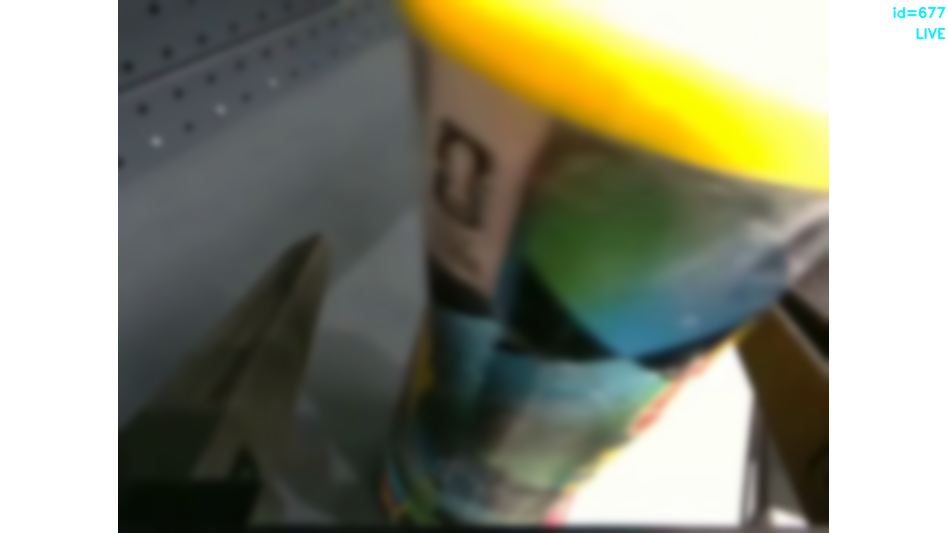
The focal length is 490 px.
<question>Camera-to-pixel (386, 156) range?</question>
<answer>36.7 centimeters</answer>
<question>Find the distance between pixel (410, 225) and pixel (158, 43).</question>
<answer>18.5 centimeters</answer>
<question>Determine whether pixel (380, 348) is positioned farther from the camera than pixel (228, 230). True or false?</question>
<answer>False</answer>
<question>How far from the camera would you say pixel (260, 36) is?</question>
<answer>36.7 centimeters</answer>
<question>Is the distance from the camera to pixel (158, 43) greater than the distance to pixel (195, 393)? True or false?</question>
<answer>True</answer>
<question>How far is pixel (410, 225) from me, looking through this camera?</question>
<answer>31.9 centimeters</answer>
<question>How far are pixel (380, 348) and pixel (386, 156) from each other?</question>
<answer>16.9 centimeters</answer>
